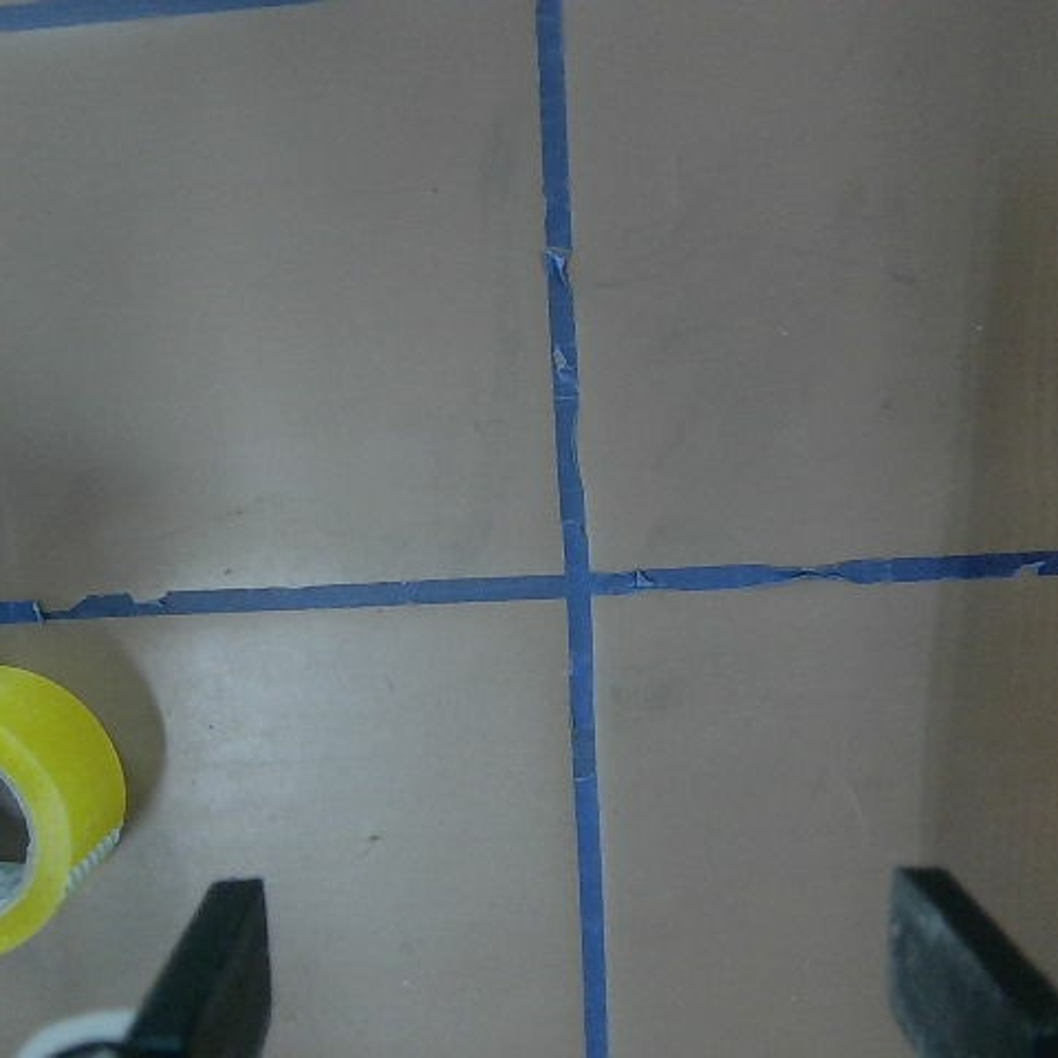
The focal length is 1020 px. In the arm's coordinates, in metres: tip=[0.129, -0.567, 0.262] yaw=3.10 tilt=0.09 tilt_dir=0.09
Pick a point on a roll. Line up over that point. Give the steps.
Roll: at (60, 759)
Where the gripper would land: (585, 605)
Error right in the picture: about -0.210 m
Error up in the picture: about -0.057 m
Picture right, in the arm's axes = (cos(yaw), sin(yaw)) = (cos(3.10), sin(3.10)) = (-0.999, 0.042)
Picture up, in the arm's axes = (-sin(yaw), cos(yaw)) = (-0.042, -0.999)
Move = error right * picture right + error up * picture up = -0.210 * (-0.999, 0.042) + (-0.057) * (-0.042, -0.999) = (0.212, 0.048) m
Target = tip + move = (0.129, -0.567) + (0.212, 0.048) = (0.341, -0.519) m
Distance to move = sqrt(0.212^2 + 0.048^2) = 0.217 m
Lined up before the move (within 0.02 m)? 0.217 >= 0.02, so no
